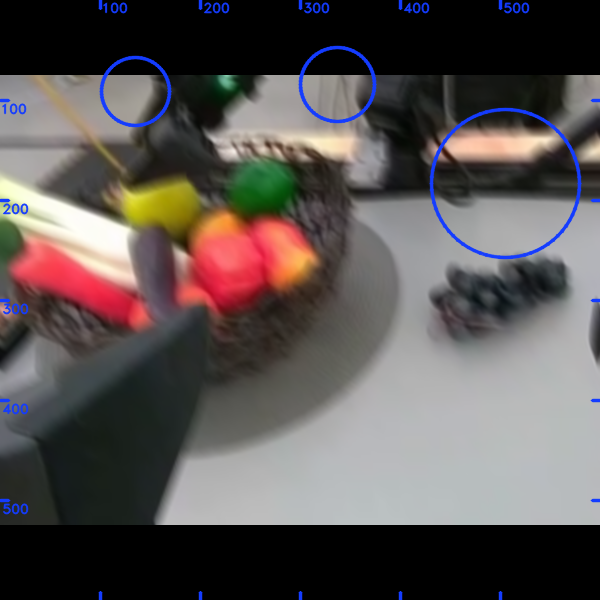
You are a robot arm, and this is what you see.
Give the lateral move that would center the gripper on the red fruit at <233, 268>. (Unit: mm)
Left 120 millimeters.
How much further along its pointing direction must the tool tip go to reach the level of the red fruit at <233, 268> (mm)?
351 millimeters.
